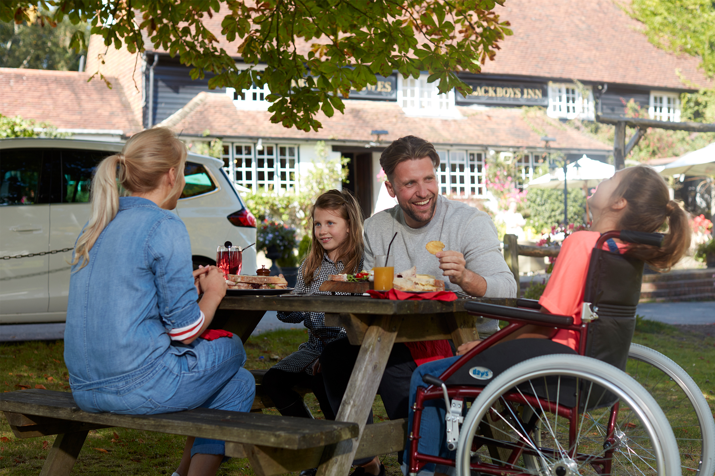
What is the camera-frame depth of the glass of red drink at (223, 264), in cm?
314.6
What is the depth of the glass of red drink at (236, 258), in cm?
315.8
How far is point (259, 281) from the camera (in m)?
2.947
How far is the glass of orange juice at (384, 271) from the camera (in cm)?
260.0
